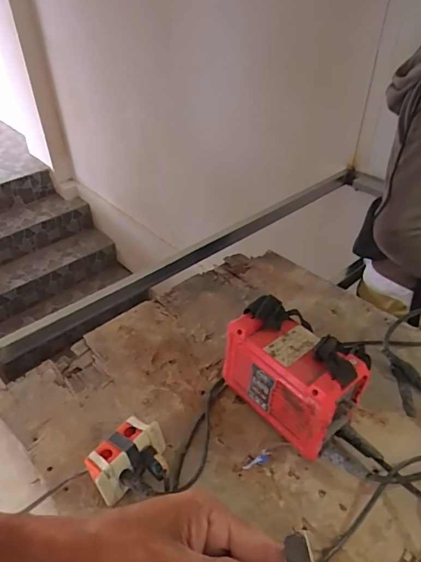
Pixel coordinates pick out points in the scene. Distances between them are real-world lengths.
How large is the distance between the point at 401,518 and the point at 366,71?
1.198 m

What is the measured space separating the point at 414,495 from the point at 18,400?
659mm

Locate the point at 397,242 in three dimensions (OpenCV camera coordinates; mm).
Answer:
(345, -71, 773)

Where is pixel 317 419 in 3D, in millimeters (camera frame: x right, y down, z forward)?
(152, 198, 598)

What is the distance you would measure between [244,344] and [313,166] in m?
1.261

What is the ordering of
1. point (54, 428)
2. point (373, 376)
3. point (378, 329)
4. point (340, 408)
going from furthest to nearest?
1. point (378, 329)
2. point (373, 376)
3. point (54, 428)
4. point (340, 408)

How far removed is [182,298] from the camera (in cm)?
94.4

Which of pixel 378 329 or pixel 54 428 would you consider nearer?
pixel 54 428

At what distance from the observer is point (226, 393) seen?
76.0 centimetres

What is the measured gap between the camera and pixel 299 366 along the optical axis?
2.042 feet

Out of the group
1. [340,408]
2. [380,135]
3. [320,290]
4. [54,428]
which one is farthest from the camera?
[380,135]

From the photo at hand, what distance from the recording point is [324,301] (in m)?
0.948

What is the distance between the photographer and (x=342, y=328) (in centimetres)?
89.6

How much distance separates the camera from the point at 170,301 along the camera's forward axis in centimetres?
93.2

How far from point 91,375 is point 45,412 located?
0.338 feet

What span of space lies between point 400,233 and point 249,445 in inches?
18.13

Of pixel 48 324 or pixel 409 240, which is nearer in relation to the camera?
pixel 409 240

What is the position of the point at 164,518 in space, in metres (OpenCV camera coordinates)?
(-0.027, 0.139, 0.246)

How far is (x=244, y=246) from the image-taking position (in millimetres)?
1249

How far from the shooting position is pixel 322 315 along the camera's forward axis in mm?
914

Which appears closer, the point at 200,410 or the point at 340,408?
the point at 340,408

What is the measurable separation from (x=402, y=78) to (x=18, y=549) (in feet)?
2.993

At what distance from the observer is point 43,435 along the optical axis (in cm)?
69.0
